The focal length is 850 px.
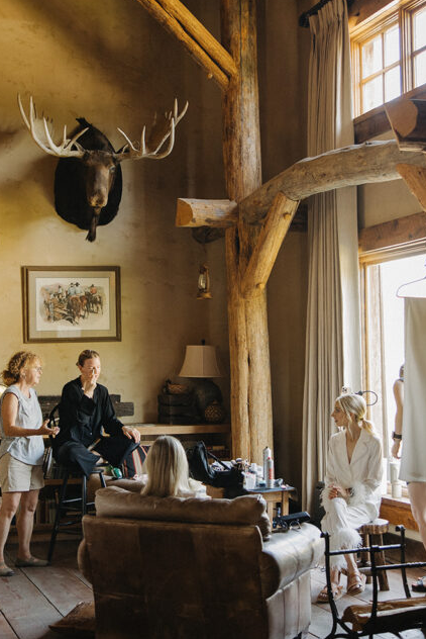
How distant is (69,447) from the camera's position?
6.59 meters

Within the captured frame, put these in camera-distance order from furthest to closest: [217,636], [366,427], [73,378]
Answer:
[73,378]
[366,427]
[217,636]

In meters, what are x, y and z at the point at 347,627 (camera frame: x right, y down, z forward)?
(0.75, 1.70, 4.72)

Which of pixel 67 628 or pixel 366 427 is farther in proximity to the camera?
pixel 366 427

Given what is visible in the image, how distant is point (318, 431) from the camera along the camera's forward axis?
7.58 meters

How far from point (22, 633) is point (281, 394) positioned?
4.13 metres

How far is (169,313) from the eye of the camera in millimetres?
8714

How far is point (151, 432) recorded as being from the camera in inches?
317

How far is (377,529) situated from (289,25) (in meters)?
5.22

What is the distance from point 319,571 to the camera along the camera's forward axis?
6240 millimetres

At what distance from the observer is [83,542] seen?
180 inches

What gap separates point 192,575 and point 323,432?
3472 millimetres

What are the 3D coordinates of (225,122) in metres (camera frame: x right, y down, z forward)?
(0.12, -1.81, 7.81)

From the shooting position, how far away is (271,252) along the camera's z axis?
7188 millimetres

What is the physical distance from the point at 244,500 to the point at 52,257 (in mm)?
4727

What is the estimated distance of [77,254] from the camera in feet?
27.6

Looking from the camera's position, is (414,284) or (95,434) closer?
(414,284)

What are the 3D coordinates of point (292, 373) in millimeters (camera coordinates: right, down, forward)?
(783, 534, 8400)

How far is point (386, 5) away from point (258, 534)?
186 inches

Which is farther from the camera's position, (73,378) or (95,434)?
(73,378)

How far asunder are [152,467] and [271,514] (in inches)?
103

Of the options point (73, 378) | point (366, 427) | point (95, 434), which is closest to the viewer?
point (366, 427)

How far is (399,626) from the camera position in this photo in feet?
14.3
